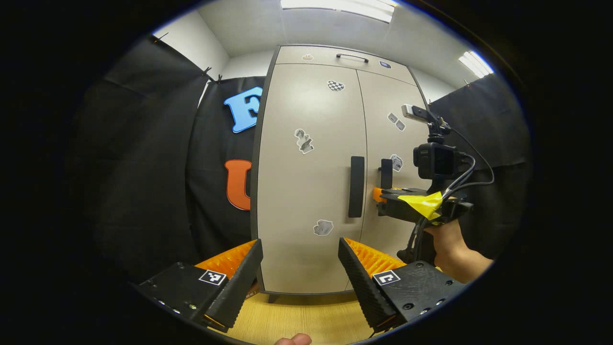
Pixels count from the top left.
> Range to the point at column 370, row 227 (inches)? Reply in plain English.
That's 12.8 inches.
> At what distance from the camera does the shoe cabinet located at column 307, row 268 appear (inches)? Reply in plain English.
It's 12.8 inches away.
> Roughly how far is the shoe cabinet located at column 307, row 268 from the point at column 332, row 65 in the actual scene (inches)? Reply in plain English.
Best guess: 25.5 inches.
